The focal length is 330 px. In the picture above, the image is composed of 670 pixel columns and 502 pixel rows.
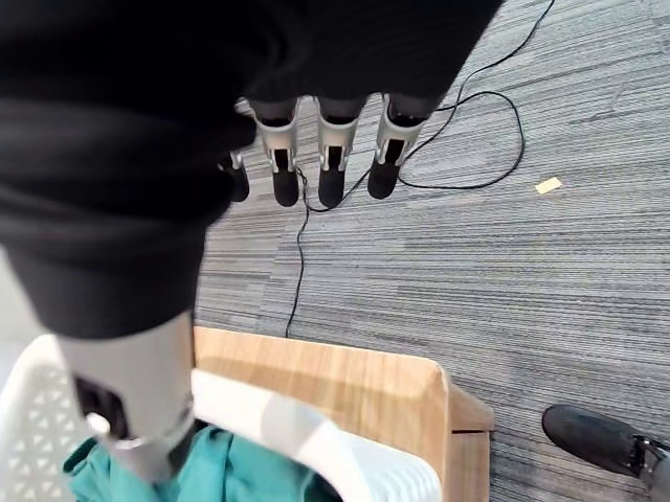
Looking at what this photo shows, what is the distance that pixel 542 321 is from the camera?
0.547m

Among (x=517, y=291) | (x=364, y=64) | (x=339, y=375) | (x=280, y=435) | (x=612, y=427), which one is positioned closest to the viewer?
(x=364, y=64)

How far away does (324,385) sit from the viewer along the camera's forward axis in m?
0.238

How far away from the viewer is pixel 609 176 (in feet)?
1.926

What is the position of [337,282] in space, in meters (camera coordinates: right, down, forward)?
(0.024, 0.031, 0.777)

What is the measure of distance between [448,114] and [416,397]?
804mm

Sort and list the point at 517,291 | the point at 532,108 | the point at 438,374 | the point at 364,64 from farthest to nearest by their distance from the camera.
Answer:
the point at 532,108, the point at 517,291, the point at 438,374, the point at 364,64

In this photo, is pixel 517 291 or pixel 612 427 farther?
pixel 517 291

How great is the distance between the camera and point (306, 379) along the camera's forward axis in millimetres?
246

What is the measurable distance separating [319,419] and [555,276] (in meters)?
0.578

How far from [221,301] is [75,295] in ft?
3.069

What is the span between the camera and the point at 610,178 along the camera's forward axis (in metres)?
0.584

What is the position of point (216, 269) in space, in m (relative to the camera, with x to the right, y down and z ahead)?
(-0.344, -0.002, 1.010)

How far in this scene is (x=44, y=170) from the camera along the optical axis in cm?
4.3

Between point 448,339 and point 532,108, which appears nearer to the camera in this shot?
point 448,339

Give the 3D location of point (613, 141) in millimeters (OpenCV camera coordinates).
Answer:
(530, -238, 606)

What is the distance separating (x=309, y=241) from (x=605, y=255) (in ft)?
1.990

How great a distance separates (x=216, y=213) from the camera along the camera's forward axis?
6.0cm

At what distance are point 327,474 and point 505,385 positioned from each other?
0.511 metres

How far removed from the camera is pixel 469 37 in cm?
6.6

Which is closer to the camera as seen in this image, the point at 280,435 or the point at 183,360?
the point at 183,360

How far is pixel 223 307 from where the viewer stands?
3.046ft

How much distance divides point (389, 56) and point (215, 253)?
1045mm
